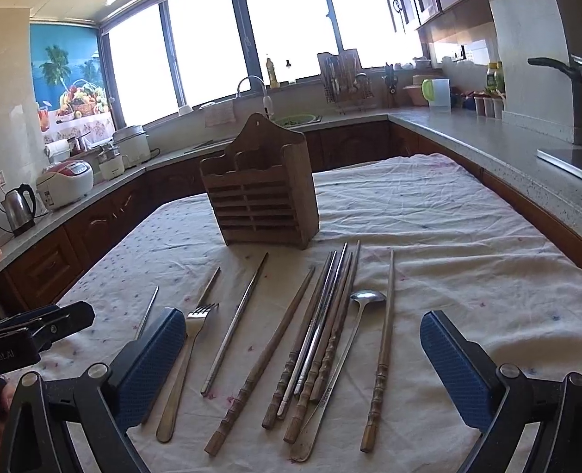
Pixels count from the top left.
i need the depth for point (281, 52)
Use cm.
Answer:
178.9 centimeters.
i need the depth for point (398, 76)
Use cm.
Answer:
153.6 centimeters.
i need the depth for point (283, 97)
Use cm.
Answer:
176.5 centimeters.
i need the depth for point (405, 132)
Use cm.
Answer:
101.1 centimeters.
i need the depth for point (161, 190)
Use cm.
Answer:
160.3 centimeters.
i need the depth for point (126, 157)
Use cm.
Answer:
171.2 centimeters.
